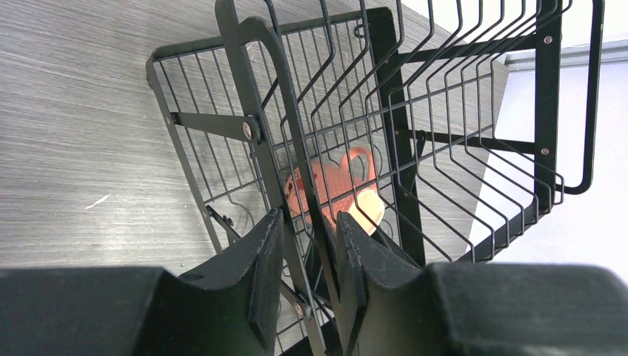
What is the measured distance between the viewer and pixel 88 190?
0.311 m

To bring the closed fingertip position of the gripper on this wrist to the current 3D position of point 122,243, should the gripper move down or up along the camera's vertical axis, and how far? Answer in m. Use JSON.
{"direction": "down", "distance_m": 0.049}

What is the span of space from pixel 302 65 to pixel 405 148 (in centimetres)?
18.0

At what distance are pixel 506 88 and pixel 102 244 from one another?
0.765 metres

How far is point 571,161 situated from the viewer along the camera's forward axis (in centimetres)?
57.6

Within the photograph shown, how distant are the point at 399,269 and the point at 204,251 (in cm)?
34.6

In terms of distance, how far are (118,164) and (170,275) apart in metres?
0.333

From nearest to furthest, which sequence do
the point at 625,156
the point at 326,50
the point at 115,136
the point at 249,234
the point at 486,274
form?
the point at 486,274
the point at 249,234
the point at 115,136
the point at 326,50
the point at 625,156

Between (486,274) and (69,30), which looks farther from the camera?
(69,30)

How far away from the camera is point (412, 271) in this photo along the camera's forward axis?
7.9 cm

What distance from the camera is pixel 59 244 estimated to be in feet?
1.005

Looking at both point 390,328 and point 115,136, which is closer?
point 390,328

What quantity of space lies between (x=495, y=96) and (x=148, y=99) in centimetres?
64.6

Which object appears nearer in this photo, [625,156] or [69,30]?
[69,30]

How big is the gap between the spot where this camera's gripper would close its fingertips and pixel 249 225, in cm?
25.4

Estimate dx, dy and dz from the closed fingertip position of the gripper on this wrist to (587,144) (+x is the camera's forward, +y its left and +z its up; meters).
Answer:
(0.104, -0.222, 0.047)

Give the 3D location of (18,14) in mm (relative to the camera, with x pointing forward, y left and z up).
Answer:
(263, 244, 137)

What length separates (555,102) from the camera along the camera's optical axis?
0.270 m

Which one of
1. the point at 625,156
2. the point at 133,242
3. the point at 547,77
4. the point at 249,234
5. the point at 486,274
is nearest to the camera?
the point at 486,274

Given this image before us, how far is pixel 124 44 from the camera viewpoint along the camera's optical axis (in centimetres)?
30.4

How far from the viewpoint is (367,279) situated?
2.80 inches

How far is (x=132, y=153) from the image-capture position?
325mm

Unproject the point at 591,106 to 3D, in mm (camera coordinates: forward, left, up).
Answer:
(236, -207, 55)

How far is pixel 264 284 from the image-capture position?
0.094 meters

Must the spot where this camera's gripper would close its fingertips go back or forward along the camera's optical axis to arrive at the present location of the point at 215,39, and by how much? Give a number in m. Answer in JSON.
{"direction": "forward", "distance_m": 0.170}

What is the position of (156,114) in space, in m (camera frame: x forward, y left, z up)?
(0.331, 0.163, 0.068)

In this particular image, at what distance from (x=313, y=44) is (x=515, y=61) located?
1.637 feet
